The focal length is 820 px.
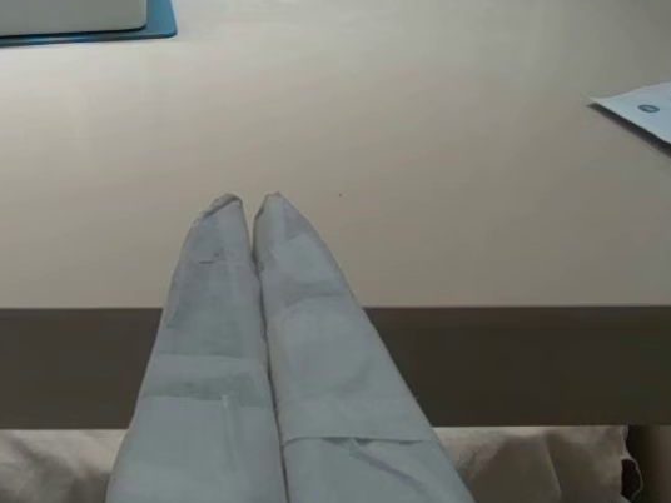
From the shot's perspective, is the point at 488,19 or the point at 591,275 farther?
the point at 488,19

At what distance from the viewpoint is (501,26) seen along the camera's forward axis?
668 millimetres

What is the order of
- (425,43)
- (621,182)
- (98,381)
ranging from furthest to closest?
(425,43) → (621,182) → (98,381)

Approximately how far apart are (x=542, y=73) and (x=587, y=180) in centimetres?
13.3

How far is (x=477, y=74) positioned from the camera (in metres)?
0.603

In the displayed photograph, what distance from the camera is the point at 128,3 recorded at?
0.587m

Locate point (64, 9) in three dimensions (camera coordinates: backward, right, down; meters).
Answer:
(-0.577, -0.199, -0.178)

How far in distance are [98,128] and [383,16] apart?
0.270 m

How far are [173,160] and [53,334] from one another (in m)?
0.141

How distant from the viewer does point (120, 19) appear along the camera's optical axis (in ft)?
1.949

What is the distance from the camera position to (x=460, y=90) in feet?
1.906

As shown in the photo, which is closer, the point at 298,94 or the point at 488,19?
the point at 298,94

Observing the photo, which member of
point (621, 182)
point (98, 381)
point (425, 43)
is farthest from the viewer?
point (425, 43)

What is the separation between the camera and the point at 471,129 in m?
0.540

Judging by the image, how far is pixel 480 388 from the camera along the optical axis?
0.449 meters

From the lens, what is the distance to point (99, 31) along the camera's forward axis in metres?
0.599

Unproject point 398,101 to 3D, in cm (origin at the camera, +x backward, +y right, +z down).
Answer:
(-56.1, 3.8, -9.9)

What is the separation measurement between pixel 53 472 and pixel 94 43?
36.2cm

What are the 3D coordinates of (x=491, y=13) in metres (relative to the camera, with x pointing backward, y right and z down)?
(-0.689, 0.119, -0.190)

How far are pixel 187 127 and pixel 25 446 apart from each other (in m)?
0.344

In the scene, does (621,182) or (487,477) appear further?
(487,477)

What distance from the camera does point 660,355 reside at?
1.480 feet

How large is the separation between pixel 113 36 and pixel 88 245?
9.80 inches
